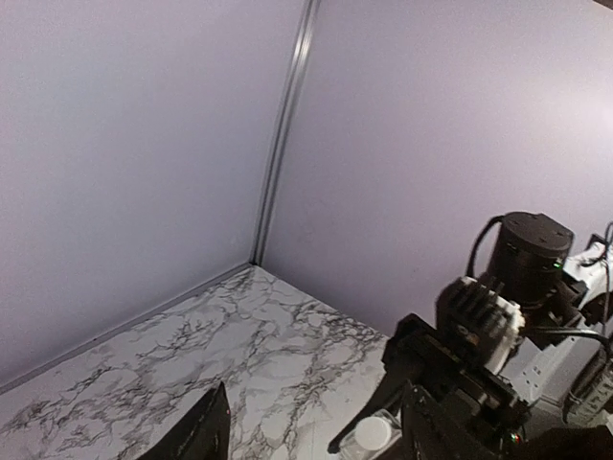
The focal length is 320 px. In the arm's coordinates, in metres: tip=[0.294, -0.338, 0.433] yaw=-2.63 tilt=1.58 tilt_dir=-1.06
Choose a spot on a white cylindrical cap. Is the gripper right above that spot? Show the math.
White cylindrical cap: at (374, 430)
Going straight down, the gripper lands: below the image
Error right in the image ≈ 0.046 m
Error up in the image ≈ 0.028 m
Image right, in the arm's axes = (cos(yaw), sin(yaw)) = (cos(-2.63), sin(-2.63)) = (-0.872, -0.490)
Image up, in the arm's axes = (-sin(yaw), cos(yaw)) = (0.490, -0.872)
Move = error right × image right + error up × image up = 0.046 × (-0.872, -0.490) + 0.028 × (0.490, -0.872) = (-0.026, -0.047) m
New position = tip + move = (0.294, -0.338) + (-0.026, -0.047) = (0.268, -0.385) m
Length of the move = √((-0.026)² + (-0.047)²) = 0.054 m
Lined up (within 0.02 m)? 0.054 ≥ 0.02, so no
